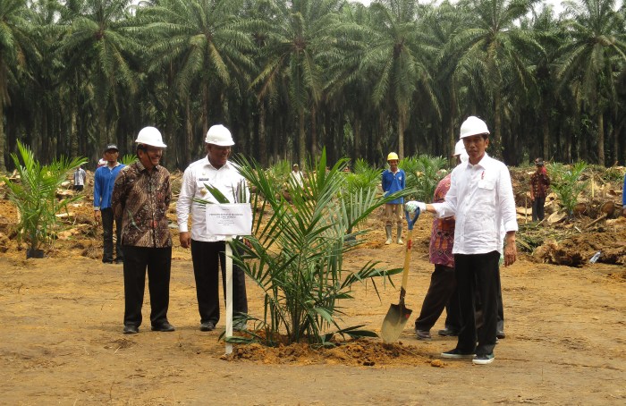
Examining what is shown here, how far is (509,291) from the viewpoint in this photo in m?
10.9

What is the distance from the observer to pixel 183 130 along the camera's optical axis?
5922 cm

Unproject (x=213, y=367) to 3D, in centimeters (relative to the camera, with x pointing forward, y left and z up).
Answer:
(594, 70, -115)

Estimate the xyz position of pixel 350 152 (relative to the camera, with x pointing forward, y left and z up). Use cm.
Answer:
(7044, -307, 418)

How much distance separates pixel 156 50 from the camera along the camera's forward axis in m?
49.4

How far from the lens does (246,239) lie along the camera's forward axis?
680cm

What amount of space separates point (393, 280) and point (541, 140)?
51823mm

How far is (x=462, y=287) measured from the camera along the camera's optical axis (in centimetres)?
646

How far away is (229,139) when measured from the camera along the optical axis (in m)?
7.43

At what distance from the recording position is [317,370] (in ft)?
19.2

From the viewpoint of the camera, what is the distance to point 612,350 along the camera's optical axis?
22.5ft

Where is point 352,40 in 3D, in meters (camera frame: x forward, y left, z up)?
(54.28, -2.53, 10.34)

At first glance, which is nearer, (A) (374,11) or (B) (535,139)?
(A) (374,11)

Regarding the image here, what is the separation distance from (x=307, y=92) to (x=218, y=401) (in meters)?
45.6

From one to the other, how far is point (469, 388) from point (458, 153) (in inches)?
104

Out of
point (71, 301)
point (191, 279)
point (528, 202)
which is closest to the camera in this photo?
point (71, 301)

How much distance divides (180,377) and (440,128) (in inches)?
2309

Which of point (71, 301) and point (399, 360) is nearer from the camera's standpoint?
point (399, 360)

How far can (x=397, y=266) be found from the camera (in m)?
13.7

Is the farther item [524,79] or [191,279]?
[524,79]

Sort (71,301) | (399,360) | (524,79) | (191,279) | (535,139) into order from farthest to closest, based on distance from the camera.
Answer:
(535,139), (524,79), (191,279), (71,301), (399,360)

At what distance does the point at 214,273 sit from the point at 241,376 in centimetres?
207

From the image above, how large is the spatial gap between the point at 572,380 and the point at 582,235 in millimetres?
9944
